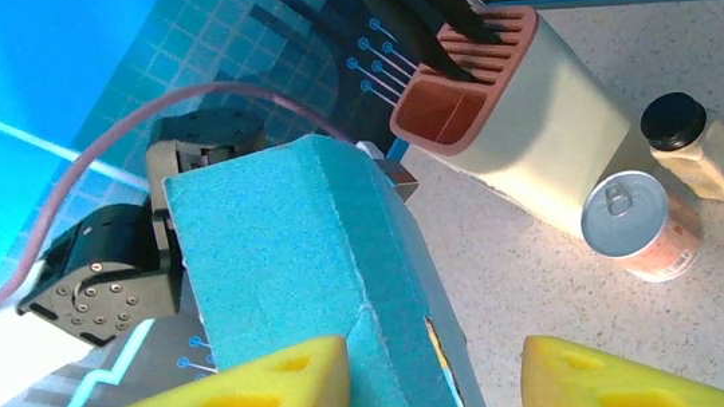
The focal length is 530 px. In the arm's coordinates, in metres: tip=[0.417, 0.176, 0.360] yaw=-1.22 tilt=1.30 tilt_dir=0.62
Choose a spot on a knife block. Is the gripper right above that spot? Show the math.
Knife block: pixel (532, 122)
Going straight down, the gripper lands: below the picture
Gap right in the picture ≈ -0.073 m
Gap up in the picture ≈ 0.256 m
Picture right, in the arm's axes = (cos(yaw), sin(yaw)) = (cos(-1.22), sin(-1.22)) = (0.344, -0.939)
Picture up, in the arm's axes = (-sin(yaw), cos(yaw)) = (0.939, 0.344)
Move = gap right × picture right + gap up × picture up = -0.073 × (0.344, -0.939) + 0.256 × (0.939, 0.344) = (0.215, 0.157) m
New position = tip + move = (0.417, 0.176) + (0.215, 0.157) = (0.632, 0.333) m
Distance to move = √(0.215² + 0.157²) = 0.266 m
Lined up (within 0.02 m)? 0.266 ≥ 0.02, so no
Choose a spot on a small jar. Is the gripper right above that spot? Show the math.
Small jar: pixel (693, 142)
Going straight down, the gripper lands: below the picture
Gap right in the picture ≈ 0.011 m
Gap up in the picture ≈ 0.220 m
Picture right, in the arm's axes = (cos(yaw), sin(yaw)) = (cos(-1.22), sin(-1.22)) = (0.344, -0.939)
Picture up, in the arm's axes = (-sin(yaw), cos(yaw)) = (0.939, 0.344)
Move = gap right × picture right + gap up × picture up = 0.011 × (0.344, -0.939) + 0.220 × (0.939, 0.344) = (0.210, 0.065) m
New position = tip + move = (0.417, 0.176) + (0.210, 0.065) = (0.627, 0.241) m
Distance to move = √(0.210² + 0.065²) = 0.220 m
Lined up (within 0.02 m)? 0.220 ≥ 0.02, so no
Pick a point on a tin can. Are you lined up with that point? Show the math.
Tin can: pixel (642, 229)
Going straight down, the gripper lands: below the picture
Gap right in the picture ≈ -0.053 m
Gap up in the picture ≈ 0.195 m
Picture right, in the arm's axes = (cos(yaw), sin(yaw)) = (cos(-1.22), sin(-1.22)) = (0.344, -0.939)
Picture up, in the arm's axes = (-sin(yaw), cos(yaw)) = (0.939, 0.344)
Move = gap right × picture right + gap up × picture up = -0.053 × (0.344, -0.939) + 0.195 × (0.939, 0.344) = (0.165, 0.117) m
New position = tip + move = (0.417, 0.176) + (0.165, 0.117) = (0.582, 0.293) m
Distance to move = √(0.165² + 0.117²) = 0.202 m
Lined up (within 0.02 m)? 0.202 ≥ 0.02, so no
